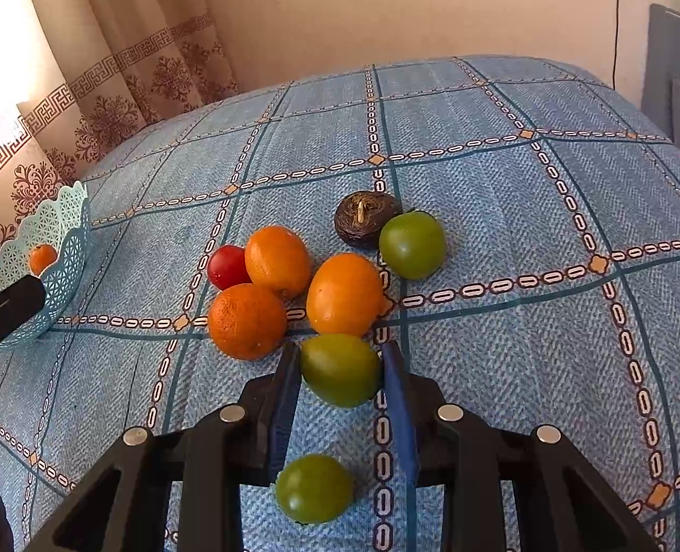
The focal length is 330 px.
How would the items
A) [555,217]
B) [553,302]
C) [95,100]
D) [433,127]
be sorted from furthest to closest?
[95,100] > [433,127] > [555,217] > [553,302]

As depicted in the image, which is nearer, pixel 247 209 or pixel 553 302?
pixel 553 302

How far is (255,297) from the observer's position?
154 millimetres

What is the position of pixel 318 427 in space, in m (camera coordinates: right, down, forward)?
(-0.010, 0.069, 0.139)

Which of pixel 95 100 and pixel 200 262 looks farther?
pixel 95 100

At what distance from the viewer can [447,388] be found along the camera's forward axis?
0.448ft

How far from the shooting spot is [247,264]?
6.90 inches

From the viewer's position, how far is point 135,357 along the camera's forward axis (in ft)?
0.602

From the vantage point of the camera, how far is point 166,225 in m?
0.262

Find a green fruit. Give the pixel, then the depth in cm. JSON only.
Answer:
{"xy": [341, 369], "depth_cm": 10.7}

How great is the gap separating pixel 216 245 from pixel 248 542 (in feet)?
0.643

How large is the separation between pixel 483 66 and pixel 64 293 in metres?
0.528

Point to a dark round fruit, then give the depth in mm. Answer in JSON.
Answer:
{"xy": [364, 219], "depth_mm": 183}

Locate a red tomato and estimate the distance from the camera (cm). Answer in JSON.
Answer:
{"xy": [228, 266], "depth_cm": 18.3}

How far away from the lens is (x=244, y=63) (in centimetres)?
98.3

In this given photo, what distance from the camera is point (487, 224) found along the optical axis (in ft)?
0.599

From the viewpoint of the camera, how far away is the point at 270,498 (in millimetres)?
121

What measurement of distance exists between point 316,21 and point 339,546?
1221 millimetres

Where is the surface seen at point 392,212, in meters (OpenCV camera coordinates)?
(0.030, -0.037, 0.187)

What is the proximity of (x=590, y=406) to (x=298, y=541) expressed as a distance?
141 mm
